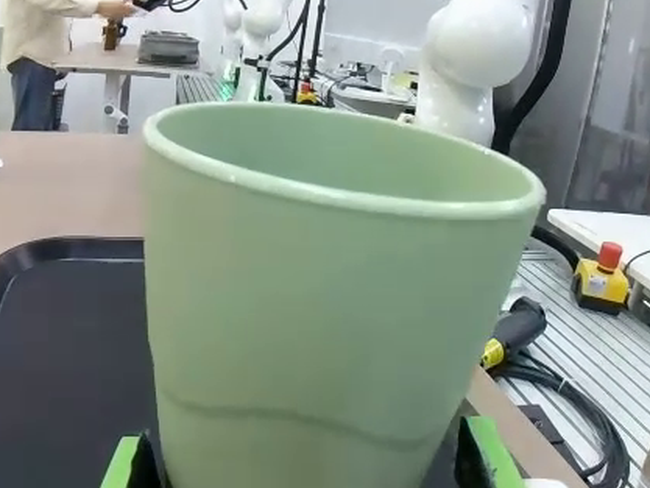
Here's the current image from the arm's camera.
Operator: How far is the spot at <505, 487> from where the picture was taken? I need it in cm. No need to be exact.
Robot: 11 centimeters
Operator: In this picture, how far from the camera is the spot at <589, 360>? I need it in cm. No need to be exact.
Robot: 66 centimeters
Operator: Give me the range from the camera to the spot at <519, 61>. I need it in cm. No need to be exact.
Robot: 60 centimeters
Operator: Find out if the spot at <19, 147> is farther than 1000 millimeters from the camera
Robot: No
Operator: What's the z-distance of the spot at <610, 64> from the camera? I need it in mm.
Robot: 2782 millimeters
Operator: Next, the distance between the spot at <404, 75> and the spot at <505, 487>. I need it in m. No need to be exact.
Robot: 2.30 meters
